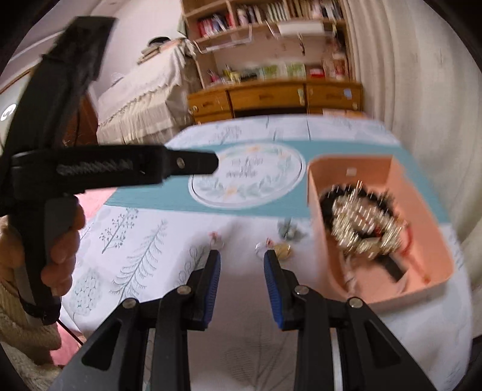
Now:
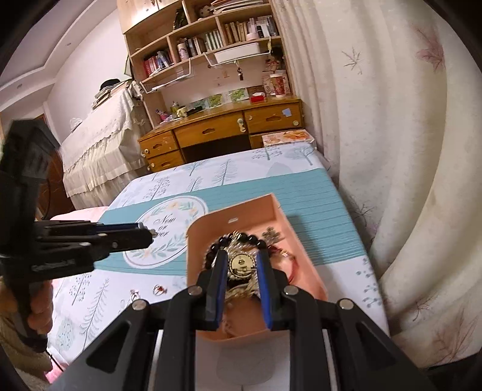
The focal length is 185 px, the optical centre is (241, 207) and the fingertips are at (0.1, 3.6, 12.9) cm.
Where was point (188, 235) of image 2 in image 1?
[309, 172]
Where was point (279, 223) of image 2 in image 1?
[393, 188]
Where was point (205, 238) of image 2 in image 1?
[321, 183]
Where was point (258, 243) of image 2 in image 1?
[379, 202]
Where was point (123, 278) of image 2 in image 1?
[192, 219]
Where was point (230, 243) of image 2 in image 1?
[349, 195]
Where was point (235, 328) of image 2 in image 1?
[361, 288]
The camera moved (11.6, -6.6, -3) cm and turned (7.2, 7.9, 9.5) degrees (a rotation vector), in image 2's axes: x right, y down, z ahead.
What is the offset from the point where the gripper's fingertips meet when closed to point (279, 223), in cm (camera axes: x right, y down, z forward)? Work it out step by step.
Match in image 1: (393, 188)
Lens distortion: too large to triangulate
Depth ≈ 26.1 cm
Right of the camera = (x - centre x) * depth / focal length = (279 - 241) * 26.1 / 185 = 5.4 cm
Down from the camera = (y - centre y) * depth / focal length = (223 - 207) * 26.1 / 185 = 2.3 cm
Offset = (right, down, depth) - fingertips = (5.4, 2.3, 26.1) - (0.1, 3.6, 12.9) = (5.3, -1.3, 13.2) cm
Is that point where the fingertips would close? no
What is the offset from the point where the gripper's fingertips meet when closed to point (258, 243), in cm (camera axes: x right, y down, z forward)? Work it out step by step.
Match in image 1: (379, 202)
Lens distortion: too large to triangulate
Depth ≈ 23.2 cm
Right of the camera = (x - centre x) * depth / focal length = (258 - 241) * 23.2 / 185 = 2.1 cm
Down from the camera = (y - centre y) * depth / focal length = (243 - 207) * 23.2 / 185 = 4.5 cm
Offset = (right, down, depth) - fingertips = (2.1, 4.5, 23.2) - (0.1, 3.6, 12.9) = (2.0, 0.9, 10.3) cm
Is that point where the fingertips would close? no
